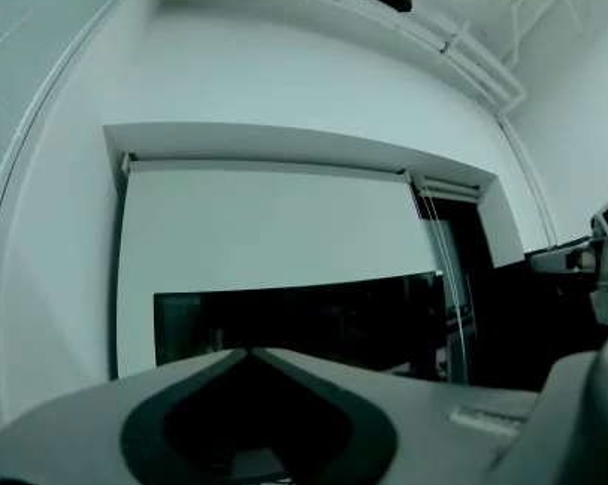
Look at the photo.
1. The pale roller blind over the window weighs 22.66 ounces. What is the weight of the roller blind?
22.66 ounces
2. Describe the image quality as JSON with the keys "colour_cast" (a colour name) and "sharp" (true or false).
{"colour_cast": "green", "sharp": false}
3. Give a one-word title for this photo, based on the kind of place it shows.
Room
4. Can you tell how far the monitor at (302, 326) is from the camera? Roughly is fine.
Approx. 14in
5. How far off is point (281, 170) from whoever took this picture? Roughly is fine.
Approx. 33in
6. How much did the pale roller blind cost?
Can't tell from the photo.
